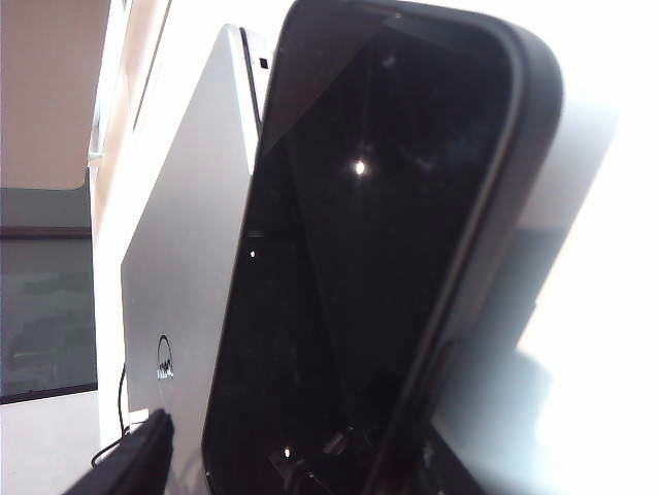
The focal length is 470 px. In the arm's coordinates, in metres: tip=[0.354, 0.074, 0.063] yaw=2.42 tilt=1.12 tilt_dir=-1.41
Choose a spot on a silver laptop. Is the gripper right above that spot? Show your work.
Silver laptop: pixel (177, 265)
Where the gripper would land: (424, 406)
Offset right in the picture ≈ -0.166 m
Offset up in the picture ≈ 0.034 m
Picture right, in the arm's axes = (cos(yaw), sin(yaw)) = (cos(2.42), sin(2.42)) = (-0.751, 0.661)
Picture up, in the arm's axes = (-sin(yaw), cos(yaw)) = (-0.661, -0.751)
Move = offset right · picture right + offset up · picture up = -0.166 · (-0.751, 0.661) + 0.034 · (-0.661, -0.751) = (0.102, -0.135) m
Target = tip + move = (0.354, 0.074) + (0.102, -0.135) = (0.456, -0.061) m
Distance to move = √(0.102² + (-0.135)²) = 0.169 m
Lined up (within 0.02 m)? 0.169 ≥ 0.02, so no
